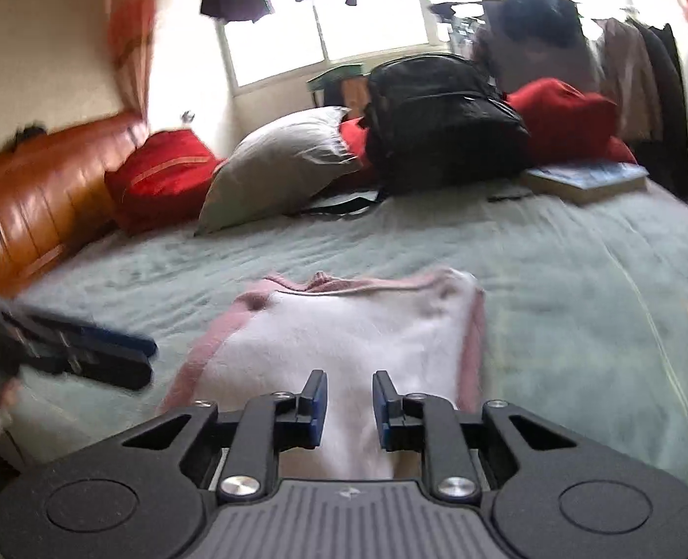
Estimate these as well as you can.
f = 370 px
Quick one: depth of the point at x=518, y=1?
123.1 centimetres
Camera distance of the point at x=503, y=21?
135.4 centimetres
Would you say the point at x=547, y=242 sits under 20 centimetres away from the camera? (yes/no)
no
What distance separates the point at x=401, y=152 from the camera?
67.5 centimetres
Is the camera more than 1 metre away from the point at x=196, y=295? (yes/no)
no
